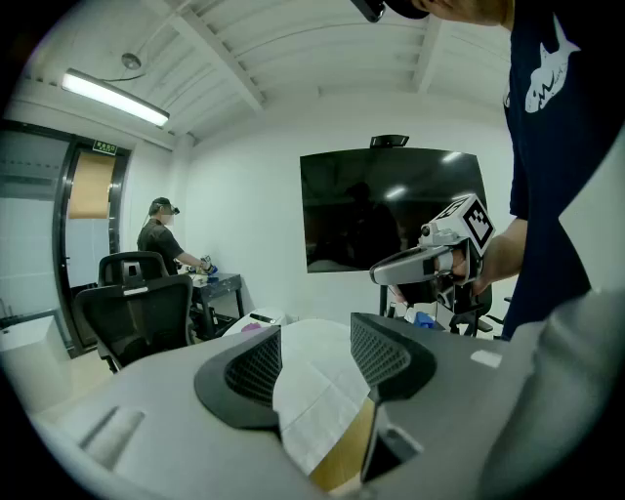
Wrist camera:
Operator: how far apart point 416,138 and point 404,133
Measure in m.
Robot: 0.12 metres
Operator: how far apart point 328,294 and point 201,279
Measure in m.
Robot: 1.26 metres
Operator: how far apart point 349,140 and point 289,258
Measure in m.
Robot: 1.26 metres
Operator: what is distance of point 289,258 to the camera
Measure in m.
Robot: 1.36 metres
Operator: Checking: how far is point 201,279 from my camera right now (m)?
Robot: 1.24 metres
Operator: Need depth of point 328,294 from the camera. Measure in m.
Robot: 1.29 metres
